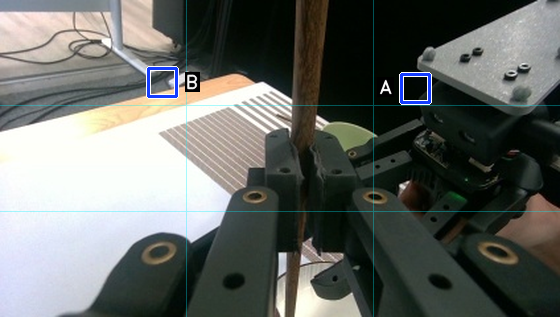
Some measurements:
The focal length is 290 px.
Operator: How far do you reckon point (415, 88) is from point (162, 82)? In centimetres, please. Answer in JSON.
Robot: {"estimate_cm": 141.4}
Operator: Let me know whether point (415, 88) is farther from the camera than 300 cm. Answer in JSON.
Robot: {"estimate": false}
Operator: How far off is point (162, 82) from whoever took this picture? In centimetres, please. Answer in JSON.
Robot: {"estimate_cm": 175.5}
